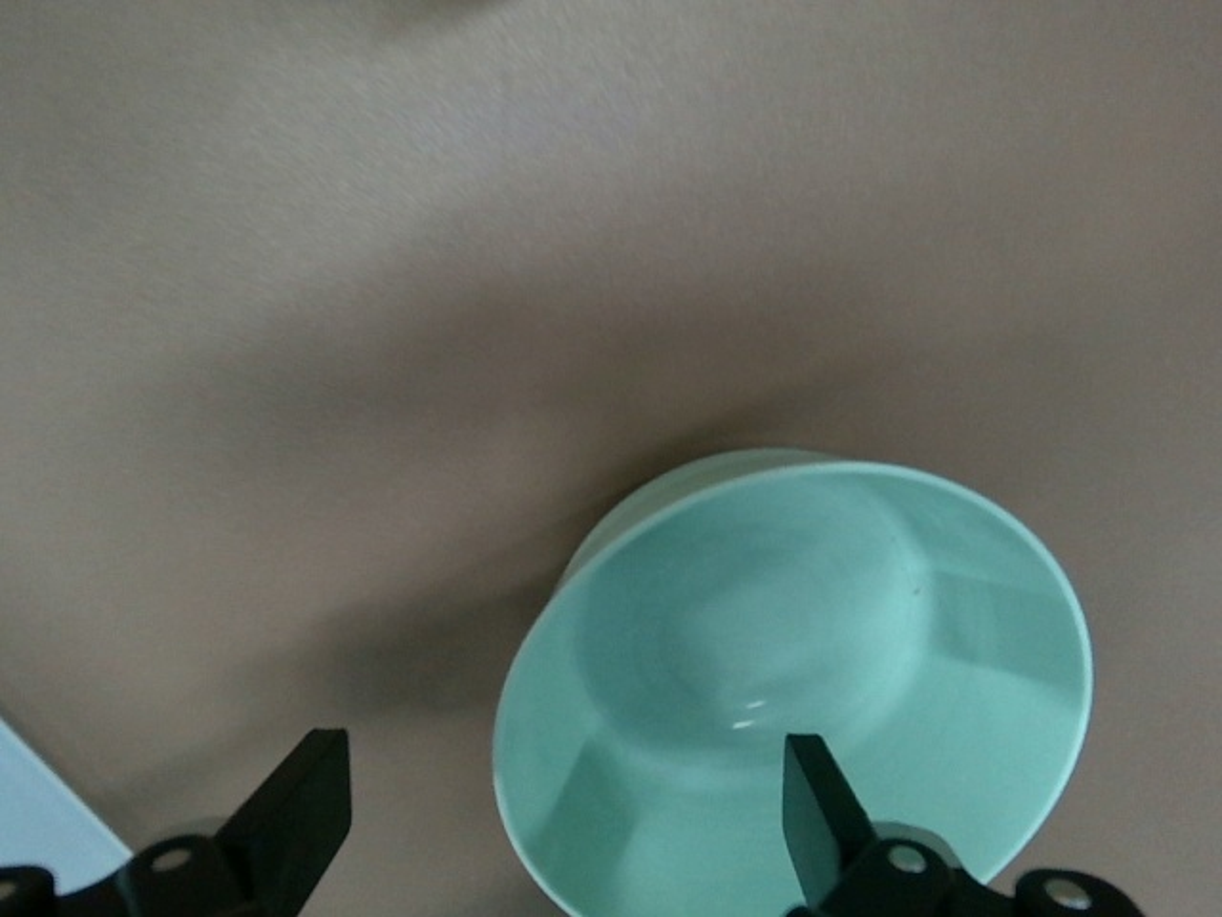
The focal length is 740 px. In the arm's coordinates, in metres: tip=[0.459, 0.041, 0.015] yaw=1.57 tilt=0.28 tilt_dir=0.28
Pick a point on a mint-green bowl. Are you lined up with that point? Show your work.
Mint-green bowl: pixel (770, 593)
Where the gripper would land: (568, 705)
Gap right in the image ≈ 0.052 m
Gap up in the image ≈ 0.020 m
Image right, in the arm's axes = (cos(yaw), sin(yaw)) = (cos(1.57), sin(1.57)) = (0.001, 1.000)
Image up, in the arm's axes = (-sin(yaw), cos(yaw)) = (-1.000, 0.001)
Move = gap right × image right + gap up × image up = 0.052 × (0.001, 1.000) + 0.020 × (-1.000, 0.001) = (-0.020, 0.052) m
Target = tip + move = (0.459, 0.041) + (-0.020, 0.052) = (0.439, 0.093) m
Distance to move = √((-0.020)² + 0.052²) = 0.056 m
Lined up (within 0.02 m)? 0.056 ≥ 0.02, so no
